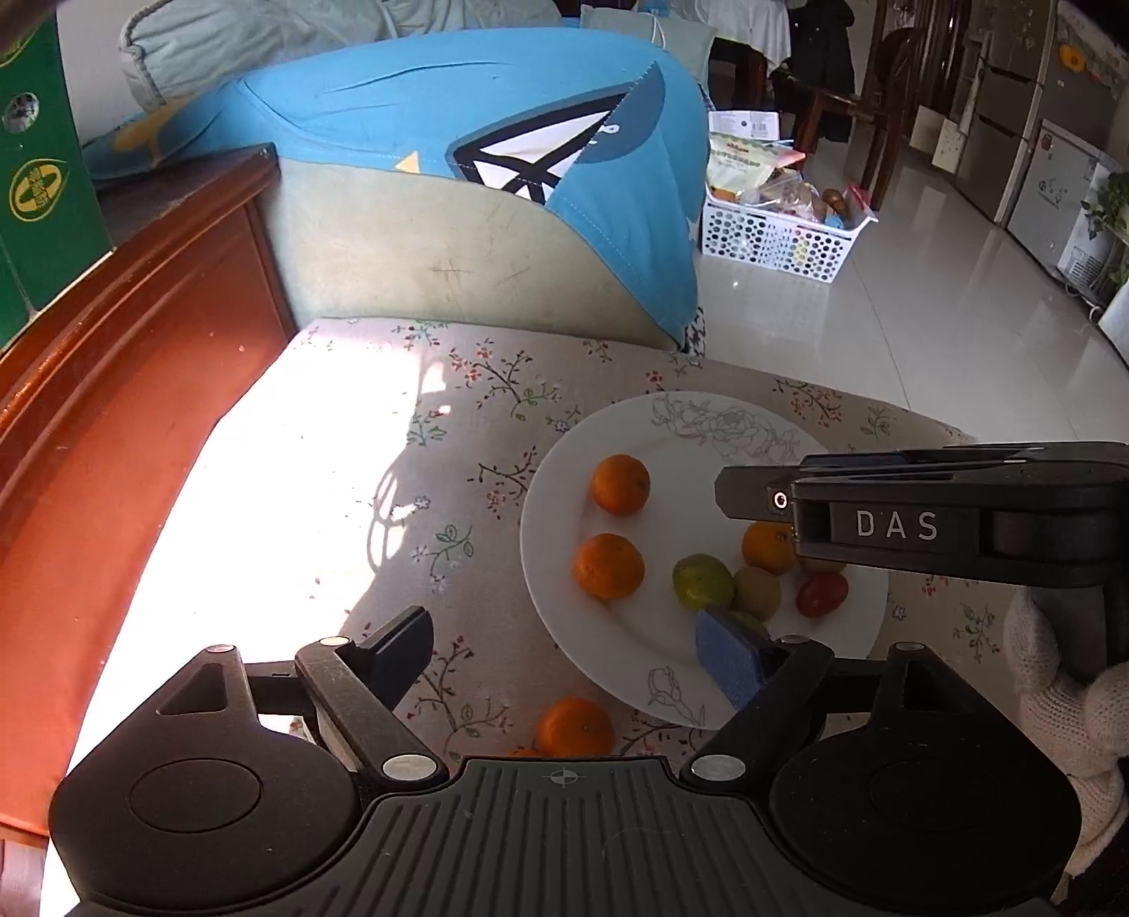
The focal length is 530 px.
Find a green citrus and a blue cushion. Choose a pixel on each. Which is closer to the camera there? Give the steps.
Green citrus: at (703, 583), depth ~ 23.4 cm
Blue cushion: at (452, 142), depth ~ 26.8 cm
Comparison: 23.4 < 26.8
Closer: green citrus
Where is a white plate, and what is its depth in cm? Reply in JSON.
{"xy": [678, 438], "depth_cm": 31.2}
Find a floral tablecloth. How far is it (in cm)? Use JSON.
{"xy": [339, 452], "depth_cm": 30.9}
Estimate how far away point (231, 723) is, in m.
0.06
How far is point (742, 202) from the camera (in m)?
0.99
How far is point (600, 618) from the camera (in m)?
0.24
